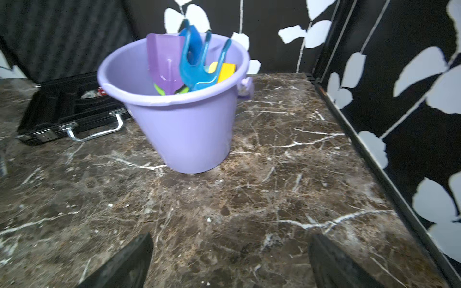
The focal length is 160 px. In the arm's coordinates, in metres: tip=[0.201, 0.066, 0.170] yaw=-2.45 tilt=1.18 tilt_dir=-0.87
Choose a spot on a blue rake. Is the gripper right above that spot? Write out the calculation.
Blue rake: pixel (194, 64)
Spot straight below the gripper: (233, 274)
Error right in the image ~ -0.067 m
Error up in the image ~ 0.288 m
Image right, in the arm's axes = (cos(yaw), sin(yaw)) = (cos(-2.45), sin(-2.45)) = (-0.770, -0.638)
Image up, in the arm's axes = (-sin(yaw), cos(yaw)) = (0.638, -0.770)
Move = error right * image right + error up * image up = -0.067 * (-0.770, -0.638) + 0.288 * (0.638, -0.770) = (0.235, -0.179) m
Goal = tip + move = (0.201, 0.066) + (0.235, -0.179) = (0.436, -0.113) m
Length of the move = sqrt(0.235**2 + (-0.179)**2) = 0.295 m
Lined up (within 0.02 m)? 0.295 >= 0.02, so no
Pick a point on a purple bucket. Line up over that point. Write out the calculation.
Purple bucket: pixel (189, 129)
Spot straight below the gripper: (233, 274)
Error right in the image ~ -0.056 m
Error up in the image ~ 0.138 m
Image right, in the arm's axes = (cos(yaw), sin(yaw)) = (cos(-2.45), sin(-2.45)) = (-0.770, -0.638)
Image up, in the arm's axes = (-sin(yaw), cos(yaw)) = (0.638, -0.770)
Move = error right * image right + error up * image up = -0.056 * (-0.770, -0.638) + 0.138 * (0.638, -0.770) = (0.131, -0.071) m
Goal = tip + move = (0.201, 0.066) + (0.131, -0.071) = (0.332, -0.005) m
Length of the move = sqrt(0.131**2 + (-0.071)**2) = 0.149 m
Lined up before moving (within 0.02 m)? 0.149 >= 0.02, so no
